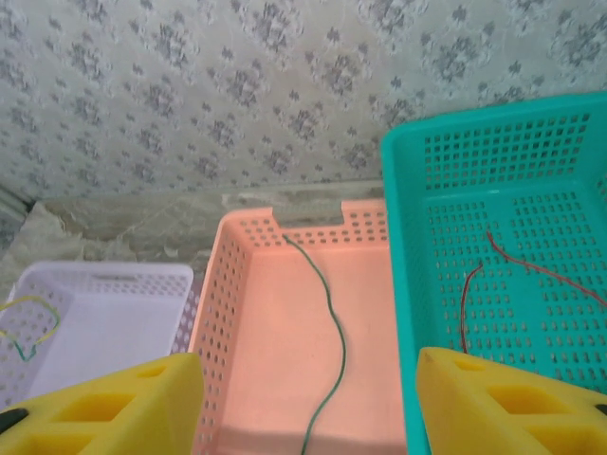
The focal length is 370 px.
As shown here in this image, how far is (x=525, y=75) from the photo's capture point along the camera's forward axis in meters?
0.374

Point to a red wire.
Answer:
(462, 320)

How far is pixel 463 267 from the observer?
0.417 meters

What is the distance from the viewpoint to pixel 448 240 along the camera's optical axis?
0.440 meters

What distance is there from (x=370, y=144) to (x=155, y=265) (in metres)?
0.307

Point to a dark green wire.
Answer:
[343, 347]

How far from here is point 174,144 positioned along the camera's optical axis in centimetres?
53.1

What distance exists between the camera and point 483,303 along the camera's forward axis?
390mm

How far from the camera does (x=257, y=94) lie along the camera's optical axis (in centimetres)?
43.7

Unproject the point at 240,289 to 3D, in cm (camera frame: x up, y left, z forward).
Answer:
(-7.6, 8.0, 45.9)

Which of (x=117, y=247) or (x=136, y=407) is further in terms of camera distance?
(x=117, y=247)

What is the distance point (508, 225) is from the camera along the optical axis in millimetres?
430

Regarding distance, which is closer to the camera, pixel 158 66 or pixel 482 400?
pixel 482 400

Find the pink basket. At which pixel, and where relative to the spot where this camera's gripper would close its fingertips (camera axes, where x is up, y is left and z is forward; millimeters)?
[223,314], offset (-62, 93, 324)

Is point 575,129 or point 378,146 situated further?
point 378,146

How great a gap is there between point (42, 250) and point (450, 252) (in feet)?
2.100

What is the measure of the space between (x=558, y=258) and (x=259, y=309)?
340mm

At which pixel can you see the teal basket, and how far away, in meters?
(394, 238), 0.343 meters

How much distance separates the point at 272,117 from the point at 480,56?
9.40 inches

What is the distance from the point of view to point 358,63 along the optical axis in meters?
0.387

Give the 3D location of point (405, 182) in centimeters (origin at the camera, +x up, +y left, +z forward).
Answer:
(5.3, -11.8, 43.3)
